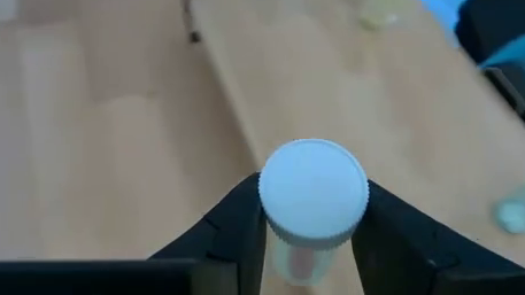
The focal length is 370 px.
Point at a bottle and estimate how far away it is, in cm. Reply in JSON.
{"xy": [314, 183], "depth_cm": 9.1}
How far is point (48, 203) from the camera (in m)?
0.254
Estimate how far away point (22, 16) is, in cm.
33.5
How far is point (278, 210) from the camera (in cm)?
8.7
